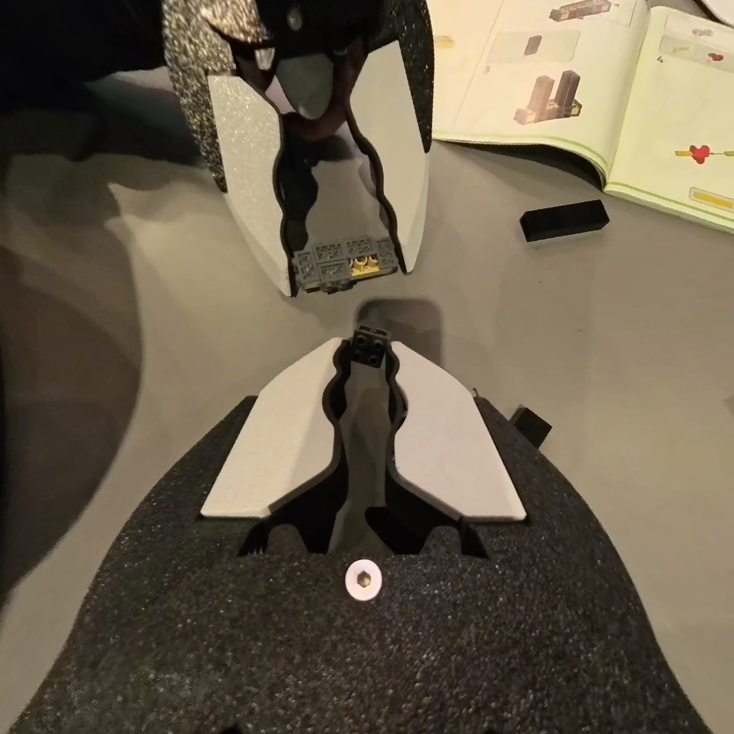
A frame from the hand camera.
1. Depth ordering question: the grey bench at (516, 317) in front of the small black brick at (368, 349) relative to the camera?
no
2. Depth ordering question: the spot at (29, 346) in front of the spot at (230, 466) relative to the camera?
no
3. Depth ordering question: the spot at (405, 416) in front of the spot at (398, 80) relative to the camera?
yes
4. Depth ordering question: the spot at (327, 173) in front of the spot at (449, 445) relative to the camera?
no
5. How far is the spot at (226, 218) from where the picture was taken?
0.190 m
